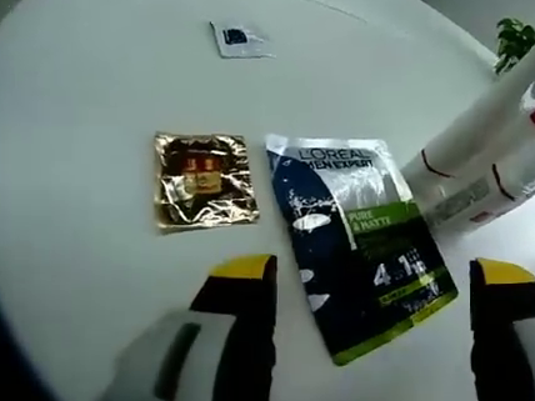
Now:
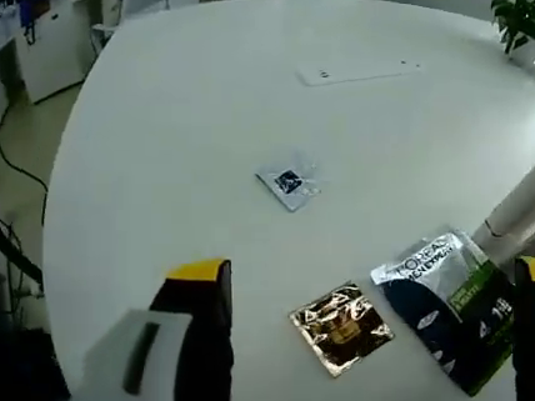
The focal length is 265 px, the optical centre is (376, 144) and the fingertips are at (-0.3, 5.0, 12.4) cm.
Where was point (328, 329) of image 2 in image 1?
[185, 167]
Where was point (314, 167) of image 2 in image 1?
[264, 39]
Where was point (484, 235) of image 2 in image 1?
[416, 168]
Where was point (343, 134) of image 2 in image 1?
[306, 33]
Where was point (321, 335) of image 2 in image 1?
[175, 173]
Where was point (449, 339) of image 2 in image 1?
[330, 262]
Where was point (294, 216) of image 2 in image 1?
[223, 62]
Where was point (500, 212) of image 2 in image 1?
[440, 142]
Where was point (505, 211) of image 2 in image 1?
[446, 141]
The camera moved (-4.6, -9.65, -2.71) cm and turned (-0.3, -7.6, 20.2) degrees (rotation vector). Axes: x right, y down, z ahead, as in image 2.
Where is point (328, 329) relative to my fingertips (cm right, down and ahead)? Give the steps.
Same point in image 1: (185, 167)
Lens distortion: too large to triangulate
Depth by eye ≈ 16.8 cm
Right of the camera ≈ -3.8 cm
Down from the camera ≈ 14.5 cm
From the fingertips = (right, down, depth) - fingertips = (-3.8, 14.5, 16.8) - (-0.3, 5.0, 12.4) = (-3.5, 9.5, 4.4) cm
Would the fingertips close on that exact spot? no
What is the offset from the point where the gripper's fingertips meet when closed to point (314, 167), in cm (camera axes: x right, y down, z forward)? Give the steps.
Same point in image 1: (264, 39)
Lens distortion: too large to triangulate
Depth by eye ≈ 28.9 cm
Right of the camera ≈ -6.9 cm
Down from the camera ≈ 2.6 cm
From the fingertips = (right, down, depth) - fingertips = (-6.9, 2.6, 28.9) - (-0.3, 5.0, 12.4) = (-6.6, -2.4, 16.5) cm
Would the fingertips close on that exact spot? no
